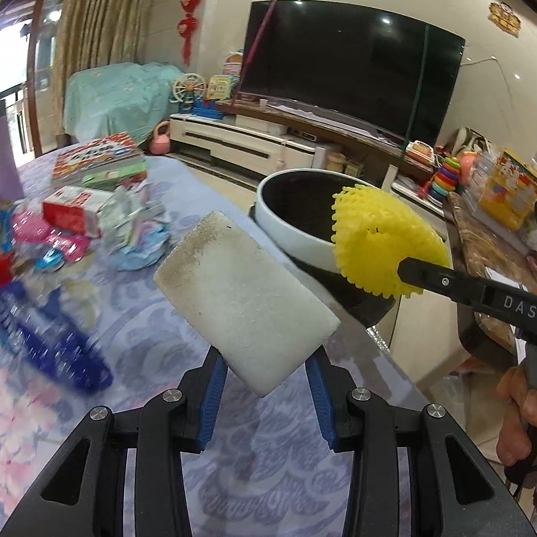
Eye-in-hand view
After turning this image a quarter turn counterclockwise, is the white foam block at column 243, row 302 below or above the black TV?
Below
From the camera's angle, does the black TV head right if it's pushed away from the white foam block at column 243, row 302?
Yes
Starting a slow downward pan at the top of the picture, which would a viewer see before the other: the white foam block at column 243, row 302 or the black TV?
The black TV
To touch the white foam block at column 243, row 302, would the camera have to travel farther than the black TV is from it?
No
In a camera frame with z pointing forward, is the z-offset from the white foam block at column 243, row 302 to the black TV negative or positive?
Positive
